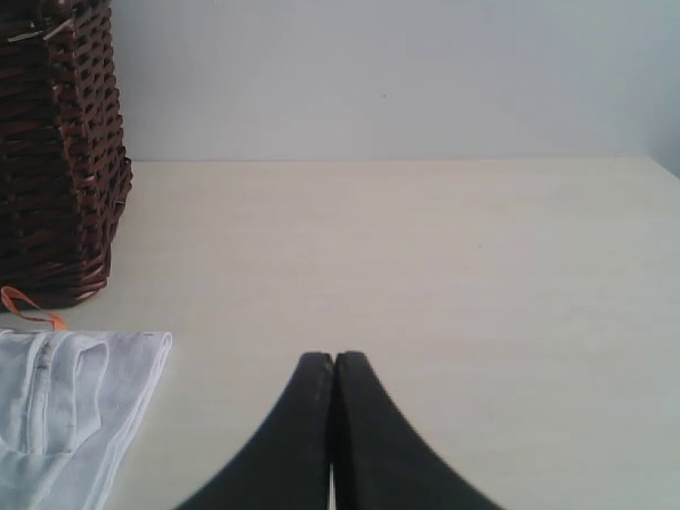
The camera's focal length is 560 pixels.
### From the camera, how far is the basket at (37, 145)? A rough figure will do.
37 cm.

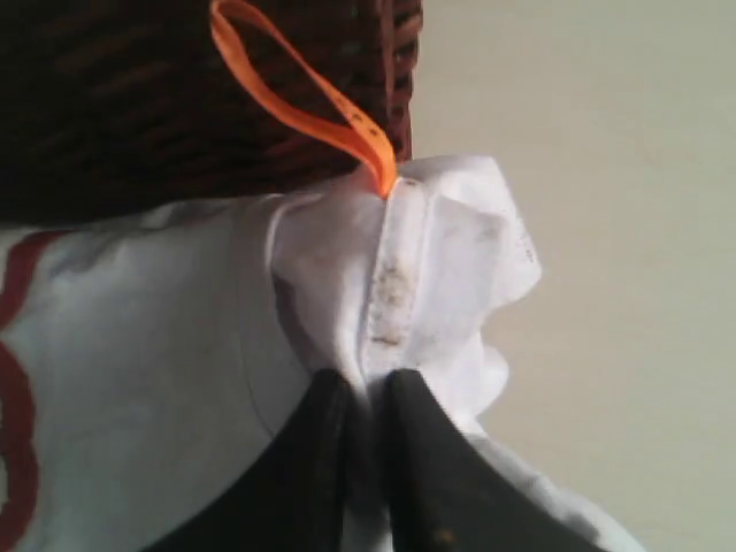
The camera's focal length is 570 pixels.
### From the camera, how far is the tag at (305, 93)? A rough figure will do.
18 cm.

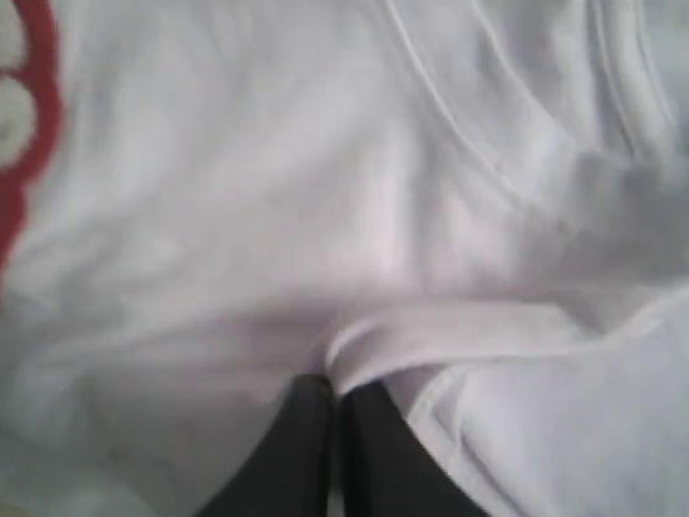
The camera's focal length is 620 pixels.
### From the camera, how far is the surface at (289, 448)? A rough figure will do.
9 cm.

